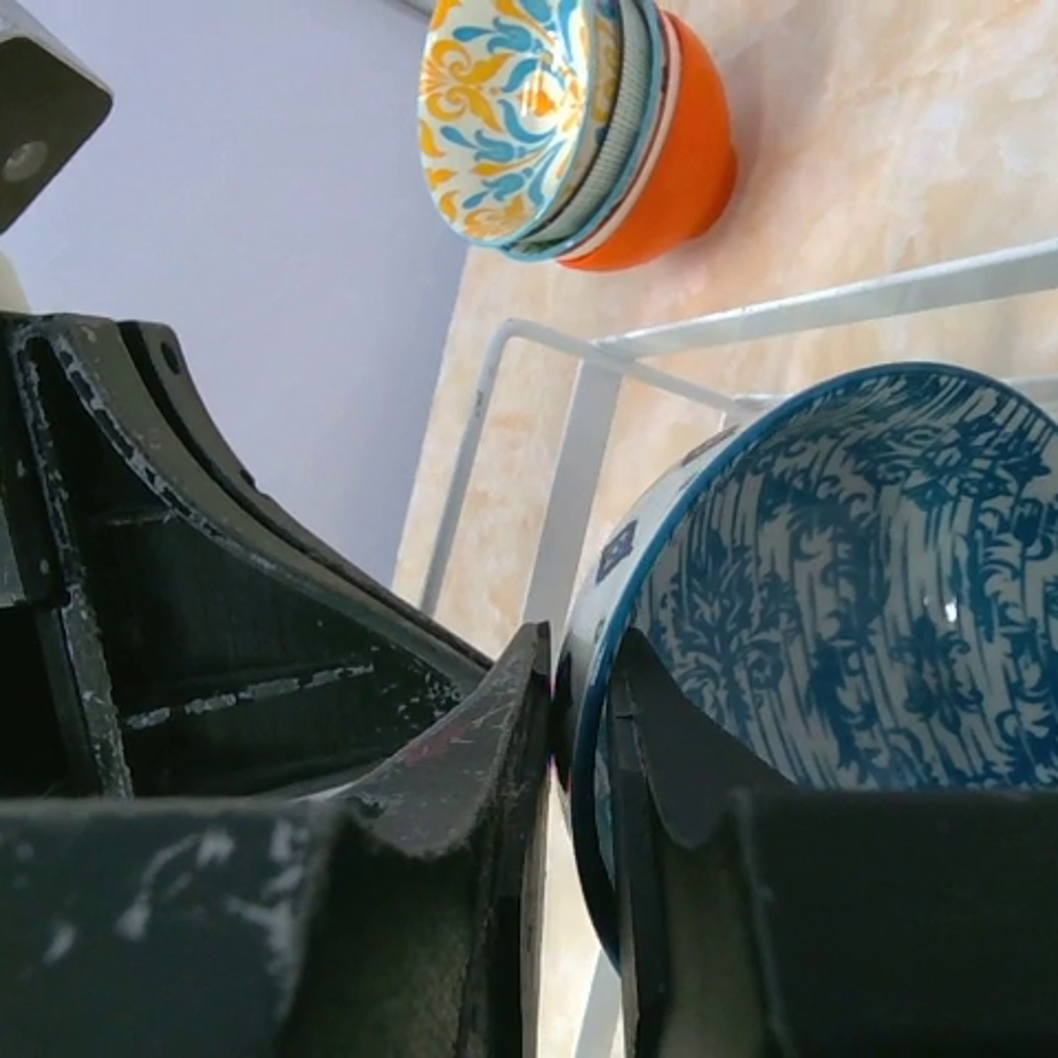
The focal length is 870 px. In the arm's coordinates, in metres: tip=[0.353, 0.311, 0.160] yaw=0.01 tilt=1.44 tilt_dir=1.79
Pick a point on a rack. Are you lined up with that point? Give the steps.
Rack: at (962, 276)
Spot straight below the gripper: (791, 696)
Error right in the picture ≈ 0.062 m
Error up in the picture ≈ 0.056 m
Picture right, in the arm's axes = (cos(yaw), sin(yaw)) = (cos(0.01), sin(0.01)) = (1.000, 0.010)
Picture up, in the arm's axes = (-sin(yaw), cos(yaw)) = (-0.010, 1.000)
Move = error right * picture right + error up * picture up = 0.062 * (1.000, 0.010) + 0.056 * (-0.010, 1.000) = (0.061, 0.057) m
Goal = tip + move = (0.353, 0.311) + (0.061, 0.057) = (0.414, 0.368) m
Length of the move = sqrt(0.061^2 + 0.057^2) = 0.083 m
Lined up (within 0.02 m)? 0.083 >= 0.02, so no
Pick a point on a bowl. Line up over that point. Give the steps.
Bowl: at (873, 596)
Spot straight below the gripper: (791, 696)
Error right in the picture ≈ 0.012 m
Error up in the picture ≈ 0.021 m
Picture right, in the arm's axes = (cos(yaw), sin(yaw)) = (cos(0.01), sin(0.01)) = (1.000, 0.010)
Picture up, in the arm's axes = (-sin(yaw), cos(yaw)) = (-0.010, 1.000)
Move = error right * picture right + error up * picture up = 0.012 * (1.000, 0.010) + 0.021 * (-0.010, 1.000) = (0.012, 0.021) m
Goal = tip + move = (0.353, 0.311) + (0.012, 0.021) = (0.365, 0.332) m
Length of the move = sqrt(0.012^2 + 0.021^2) = 0.024 m
Lined up already (within 0.02 m)? 0.024 >= 0.02, so no
